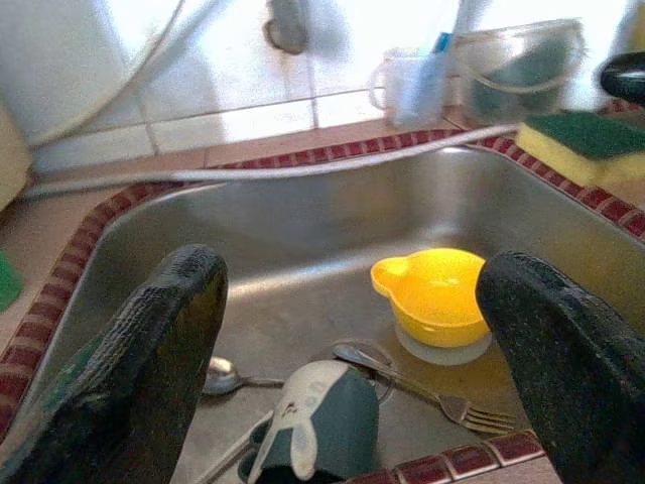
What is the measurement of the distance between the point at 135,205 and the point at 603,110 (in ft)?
1.696

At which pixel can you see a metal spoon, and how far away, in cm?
(224,378), 36.7 cm

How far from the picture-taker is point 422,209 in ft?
1.515

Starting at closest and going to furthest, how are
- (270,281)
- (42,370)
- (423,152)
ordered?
(42,370), (423,152), (270,281)

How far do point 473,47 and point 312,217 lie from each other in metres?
0.232

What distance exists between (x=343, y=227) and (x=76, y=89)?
1.014ft

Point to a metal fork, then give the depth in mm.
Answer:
[443, 401], 350 mm

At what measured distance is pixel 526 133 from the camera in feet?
1.213

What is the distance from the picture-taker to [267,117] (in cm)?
46.5

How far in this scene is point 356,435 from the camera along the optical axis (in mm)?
269

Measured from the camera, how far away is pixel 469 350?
14.46 inches

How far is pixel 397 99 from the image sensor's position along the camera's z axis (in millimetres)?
436

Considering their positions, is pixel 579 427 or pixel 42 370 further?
pixel 42 370

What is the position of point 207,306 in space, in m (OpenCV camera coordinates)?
(-0.025, 0.014, 0.087)

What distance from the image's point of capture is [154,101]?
0.431 meters

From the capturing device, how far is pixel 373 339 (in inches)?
16.23

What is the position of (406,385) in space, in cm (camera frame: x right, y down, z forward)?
(7.5, 13.3, 36.9)

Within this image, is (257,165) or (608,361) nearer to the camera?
(608,361)

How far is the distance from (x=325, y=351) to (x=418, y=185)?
0.203 metres
